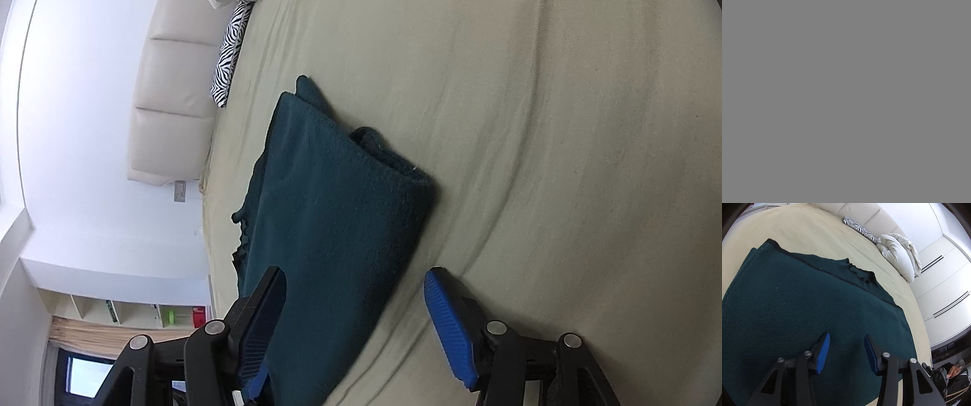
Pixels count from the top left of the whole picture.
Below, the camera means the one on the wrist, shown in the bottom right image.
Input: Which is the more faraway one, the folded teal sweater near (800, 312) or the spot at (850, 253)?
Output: The spot at (850, 253).
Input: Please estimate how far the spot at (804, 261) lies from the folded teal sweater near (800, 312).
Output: About 9.2 cm.
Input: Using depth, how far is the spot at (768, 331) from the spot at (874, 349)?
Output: About 10.7 cm.
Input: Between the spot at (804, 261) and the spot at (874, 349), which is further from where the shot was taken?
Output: The spot at (804, 261).
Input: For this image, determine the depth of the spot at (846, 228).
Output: About 61.0 cm.
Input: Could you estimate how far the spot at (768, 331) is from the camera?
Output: About 6.9 cm.
